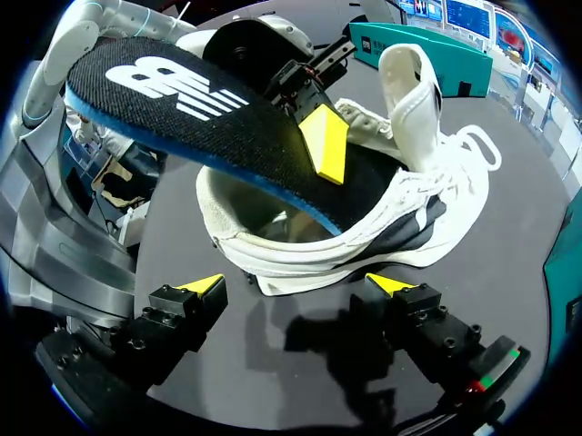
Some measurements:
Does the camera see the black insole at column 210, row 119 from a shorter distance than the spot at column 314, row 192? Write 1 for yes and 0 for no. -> 1
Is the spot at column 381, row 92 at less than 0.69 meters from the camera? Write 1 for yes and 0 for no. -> 1
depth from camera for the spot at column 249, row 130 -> About 6.9 centimeters.
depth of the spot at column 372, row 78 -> About 37.6 centimeters.
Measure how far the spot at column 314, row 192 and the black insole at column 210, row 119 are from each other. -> About 5.2 centimeters.
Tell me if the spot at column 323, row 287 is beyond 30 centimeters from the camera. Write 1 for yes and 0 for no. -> 0
